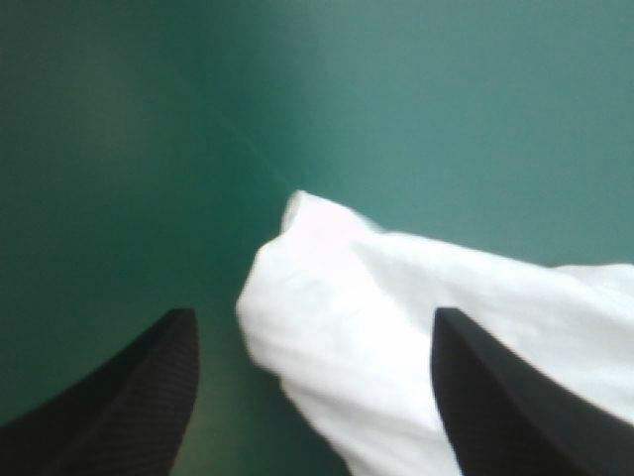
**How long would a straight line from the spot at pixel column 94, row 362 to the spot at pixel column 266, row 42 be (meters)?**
0.182 m

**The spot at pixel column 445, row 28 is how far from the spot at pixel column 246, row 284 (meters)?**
0.157 m

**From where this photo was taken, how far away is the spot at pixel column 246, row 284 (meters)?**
0.232 m

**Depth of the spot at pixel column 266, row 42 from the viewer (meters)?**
0.251 m

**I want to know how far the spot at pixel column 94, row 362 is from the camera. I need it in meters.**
0.245 m

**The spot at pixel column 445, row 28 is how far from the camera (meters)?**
0.240 m

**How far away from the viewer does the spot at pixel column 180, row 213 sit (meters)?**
0.247 m

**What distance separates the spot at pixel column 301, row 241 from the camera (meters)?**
0.233 m

